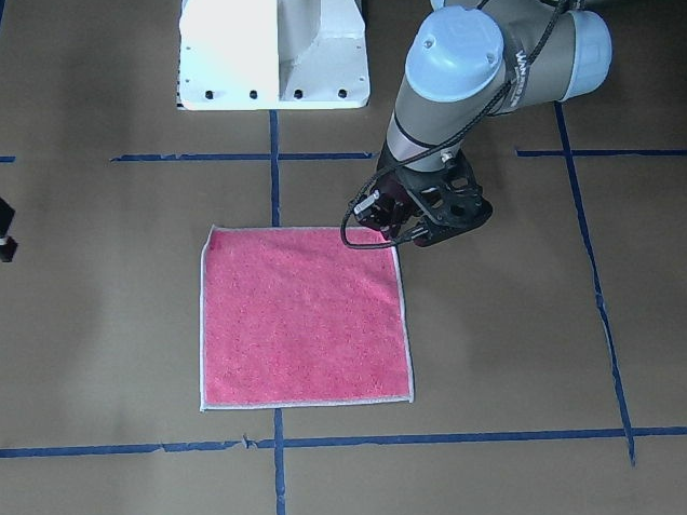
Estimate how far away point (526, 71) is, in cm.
66.1
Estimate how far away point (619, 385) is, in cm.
88.4
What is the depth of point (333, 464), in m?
0.828
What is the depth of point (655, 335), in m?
0.915
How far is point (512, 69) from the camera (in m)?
0.670
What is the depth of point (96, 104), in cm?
101.9
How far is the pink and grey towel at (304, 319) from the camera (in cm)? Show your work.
Actual span ≈ 24.9 cm
Endpoints: (200, 319), (407, 319)
Span in the image = 407 − 200 = 207 px
Focal length ≈ 750 px
Distance from the camera = focal length × actual span / span in the image = 750 × 24.9 / 207 = 90.2 cm
